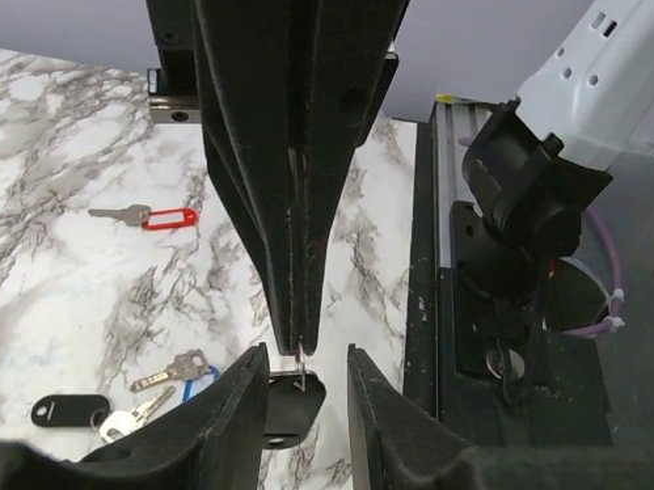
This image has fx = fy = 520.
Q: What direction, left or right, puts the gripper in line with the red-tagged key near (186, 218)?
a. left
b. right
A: a
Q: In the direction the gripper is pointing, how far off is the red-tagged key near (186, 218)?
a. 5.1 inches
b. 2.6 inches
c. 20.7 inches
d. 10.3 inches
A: d
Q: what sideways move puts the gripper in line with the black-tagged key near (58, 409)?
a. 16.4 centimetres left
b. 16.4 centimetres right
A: a
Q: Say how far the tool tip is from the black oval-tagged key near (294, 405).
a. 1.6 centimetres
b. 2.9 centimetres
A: b
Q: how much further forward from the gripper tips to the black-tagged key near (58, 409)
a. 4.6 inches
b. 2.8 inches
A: b
